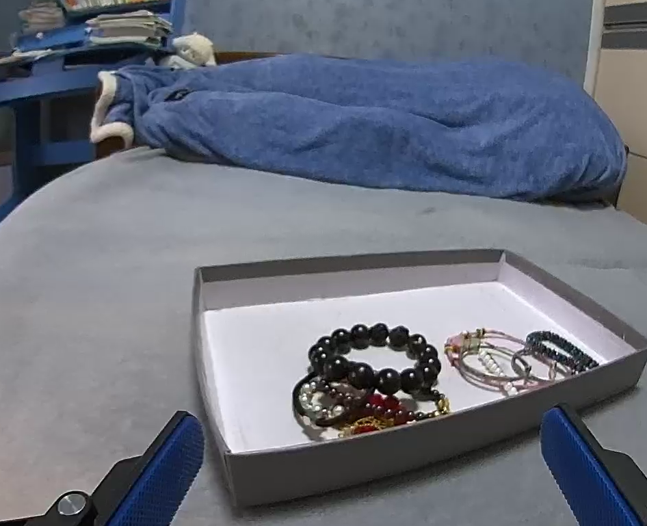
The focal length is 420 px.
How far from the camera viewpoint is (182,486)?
0.093 metres

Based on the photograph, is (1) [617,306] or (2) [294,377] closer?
(2) [294,377]

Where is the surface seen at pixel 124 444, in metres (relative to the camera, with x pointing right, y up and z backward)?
(-0.105, -0.089, -0.184)

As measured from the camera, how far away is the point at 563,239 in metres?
0.629

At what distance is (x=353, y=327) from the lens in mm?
286

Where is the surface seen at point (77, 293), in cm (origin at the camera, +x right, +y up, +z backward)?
(-21.9, -2.2, -32.6)

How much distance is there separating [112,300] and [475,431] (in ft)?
0.964

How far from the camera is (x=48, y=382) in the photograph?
0.216m

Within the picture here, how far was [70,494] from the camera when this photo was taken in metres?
0.066

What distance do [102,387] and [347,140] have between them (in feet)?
2.773

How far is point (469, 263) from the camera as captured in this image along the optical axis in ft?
1.268

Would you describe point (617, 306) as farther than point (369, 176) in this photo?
No

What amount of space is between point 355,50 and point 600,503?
1.862 meters

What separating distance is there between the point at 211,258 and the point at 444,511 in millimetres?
338

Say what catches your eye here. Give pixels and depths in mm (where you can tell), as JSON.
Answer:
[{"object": "black bead bracelet", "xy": [374, 357]}, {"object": "blue blanket", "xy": [374, 131], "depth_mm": 966}, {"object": "dark blue braided bracelet", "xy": [562, 350]}, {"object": "white floor", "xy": [251, 364], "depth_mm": 258}]

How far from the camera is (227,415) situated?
21.2 cm

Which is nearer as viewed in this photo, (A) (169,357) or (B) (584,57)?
(A) (169,357)

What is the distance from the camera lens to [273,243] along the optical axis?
484 mm
